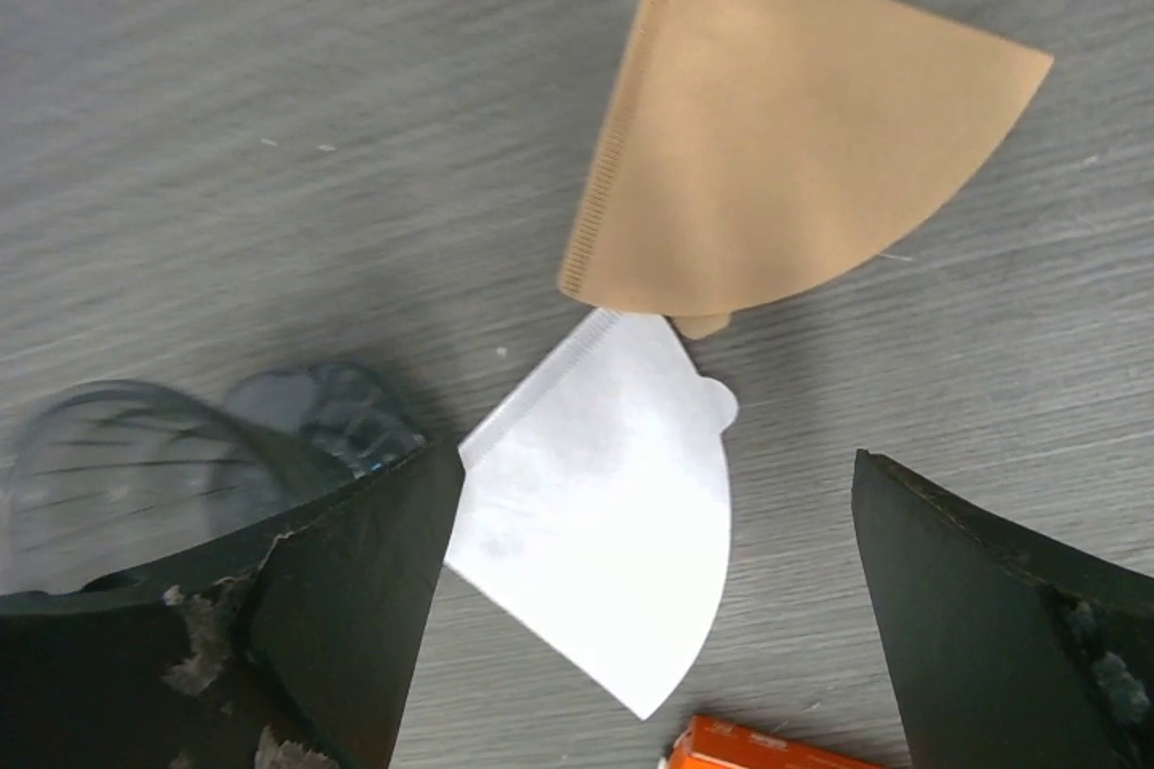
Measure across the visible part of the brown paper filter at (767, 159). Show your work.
True size ≈ 10.3 cm
Endpoints: (608, 113), (935, 209)
Size in pixels = √((935 - 608)² + (209 - 113)²) = 341 px
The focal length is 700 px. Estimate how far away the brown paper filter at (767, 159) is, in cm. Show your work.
Depth = focal length · true size / size in pixels = 700 · 10.3 / 341 = 21.1 cm
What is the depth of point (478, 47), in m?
0.218
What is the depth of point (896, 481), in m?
0.122
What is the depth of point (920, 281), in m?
0.211
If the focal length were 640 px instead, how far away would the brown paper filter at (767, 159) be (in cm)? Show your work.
Depth = focal length · true size / size in pixels = 640 · 10.3 / 341 = 19.3 cm
